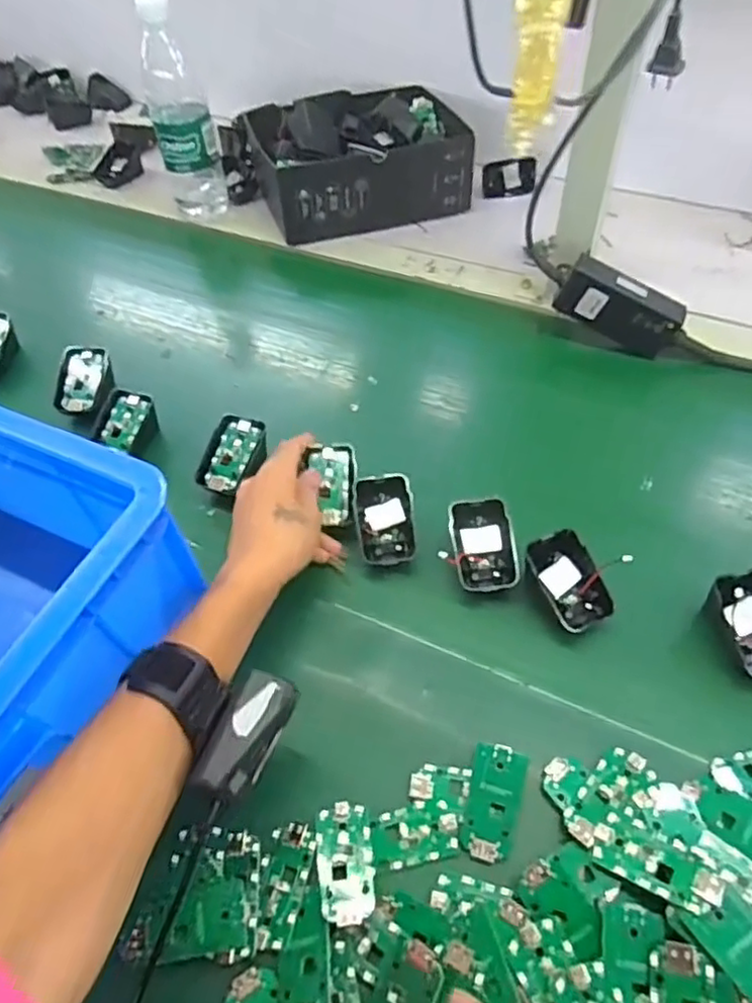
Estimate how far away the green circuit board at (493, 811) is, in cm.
39.4
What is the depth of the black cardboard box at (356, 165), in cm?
82.4
